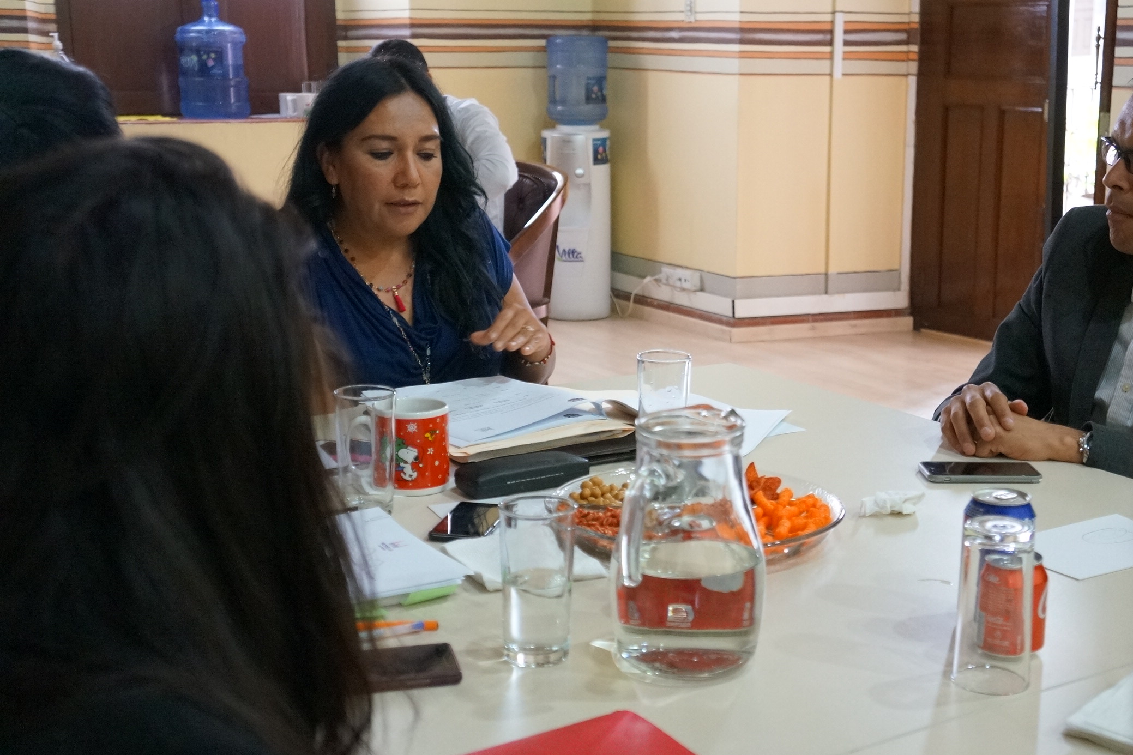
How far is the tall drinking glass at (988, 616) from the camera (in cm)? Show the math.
Endpoints: (1003, 515), (988, 694)
Physical size ≈ 15.3 cm
Size in the image = √((1003 − 988)² + (694 − 515)²) = 180 px
Focal length ≈ 1590 px
Depth = focal length × physical size ÷ size in the image = 1590 × 15.3 ÷ 180 = 135.2 cm
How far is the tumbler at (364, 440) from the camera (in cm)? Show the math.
Endpoints: (363, 384), (363, 507)
Physical size ≈ 14.0 cm
Size in the image = 507 − 384 = 123 px
Depth = focal length × physical size ÷ size in the image = 1590 × 14.0 ÷ 123 = 181.0 cm
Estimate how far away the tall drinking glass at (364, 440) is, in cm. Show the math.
Endpoints: (364, 384), (362, 507)
Physical size ≈ 14.0 cm
Size in the image = √((364 − 362)² + (507 − 384)²) = 123 px
Depth = focal length × physical size ÷ size in the image = 1590 × 14.0 ÷ 123 = 181.0 cm
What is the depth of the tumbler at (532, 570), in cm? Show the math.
Endpoints: (536, 496), (536, 667)
Physical size ≈ 15.0 cm
Size in the image = 667 − 496 = 171 px
Depth = focal length × physical size ÷ size in the image = 1590 × 15.0 ÷ 171 = 139.5 cm
